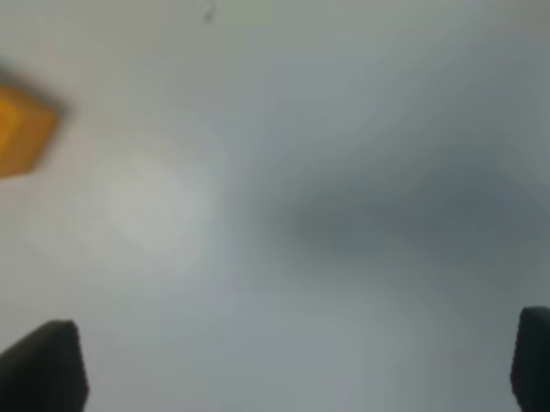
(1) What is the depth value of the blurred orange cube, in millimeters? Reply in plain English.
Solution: About 254 mm.
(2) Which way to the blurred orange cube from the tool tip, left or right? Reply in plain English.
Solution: For the blurred orange cube, it's left.
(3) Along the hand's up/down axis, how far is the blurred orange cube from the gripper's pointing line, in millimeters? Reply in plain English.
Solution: You need 13 mm up.
